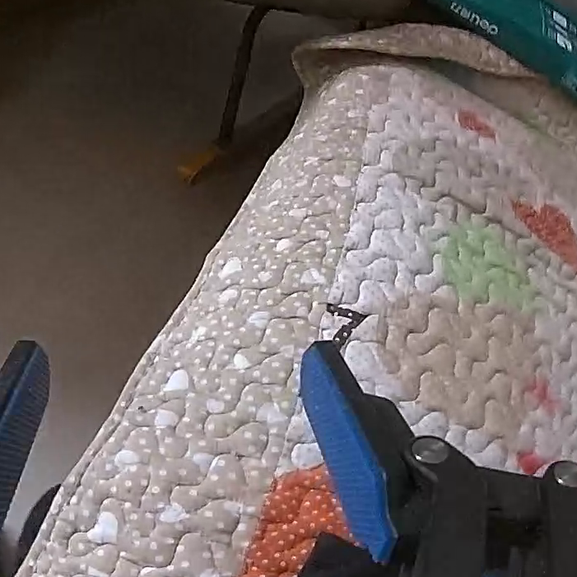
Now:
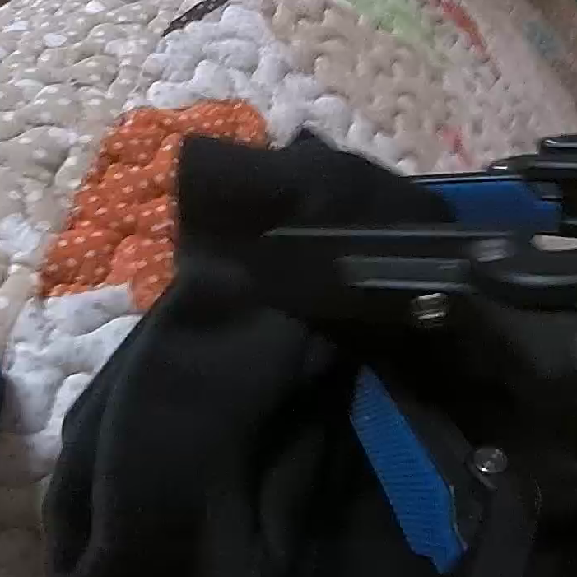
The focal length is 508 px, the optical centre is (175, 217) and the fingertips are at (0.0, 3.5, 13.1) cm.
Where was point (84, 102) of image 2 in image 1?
[246, 473]
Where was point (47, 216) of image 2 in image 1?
[229, 568]
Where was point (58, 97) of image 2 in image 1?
[227, 471]
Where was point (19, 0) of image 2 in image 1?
[173, 329]
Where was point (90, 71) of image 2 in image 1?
[248, 442]
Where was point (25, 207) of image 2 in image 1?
[214, 562]
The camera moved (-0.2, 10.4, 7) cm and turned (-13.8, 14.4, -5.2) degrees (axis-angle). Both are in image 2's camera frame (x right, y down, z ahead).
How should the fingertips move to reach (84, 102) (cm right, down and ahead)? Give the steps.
Same point in image 1: (246, 473)
Lens distortion: too large to triangulate
Estimated depth ≈ 16.9 cm
Right of the camera ≈ -3.1 cm
Down from the camera ≈ -4.0 cm
From the fingertips = (right, down, depth) − fingertips = (-3.1, -4.0, 16.9) − (0.0, 3.5, 13.1) = (-3.1, -7.5, 3.8) cm
Would the fingertips close on that exact spot? no
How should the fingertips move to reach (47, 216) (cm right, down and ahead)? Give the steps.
Same point in image 1: (229, 568)
Lens distortion: too large to triangulate
Estimated depth ≈ 14.1 cm
Right of the camera = (x − centre x) × depth ÷ focal length = (47 − 175) × 14.1 ÷ 508 = -3.6 cm
Down from the camera = (y − centre y) × depth ÷ focal length = (216 − 217) × 14.1 ÷ 508 = 0.0 cm
From the fingertips = (right, down, depth) − fingertips = (-3.6, 0.0, 14.1) − (0.0, 3.5, 13.1) = (-3.6, -3.5, 1.0) cm
Would the fingertips close on that exact spot? no
